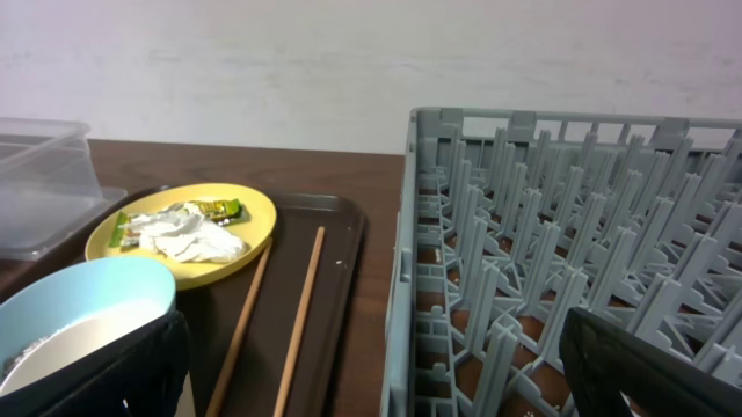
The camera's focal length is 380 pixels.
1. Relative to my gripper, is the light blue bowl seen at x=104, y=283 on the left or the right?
left
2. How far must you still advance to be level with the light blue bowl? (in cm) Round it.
18
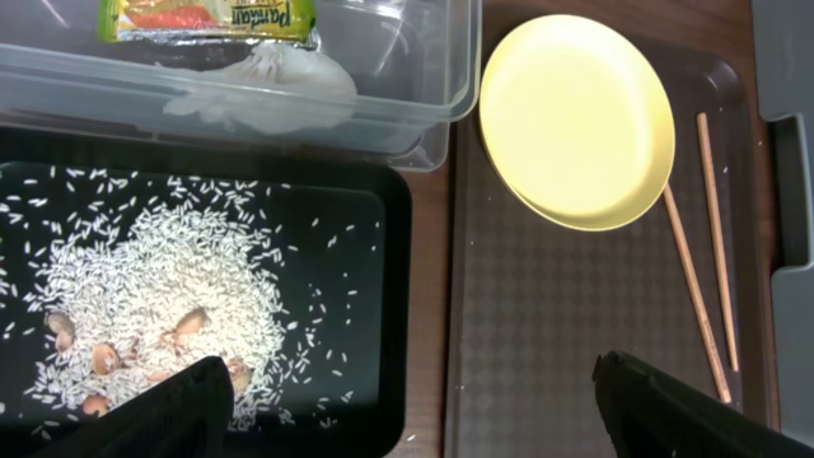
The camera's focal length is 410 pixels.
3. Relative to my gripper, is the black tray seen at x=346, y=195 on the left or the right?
left
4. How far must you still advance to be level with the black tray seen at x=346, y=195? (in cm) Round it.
21
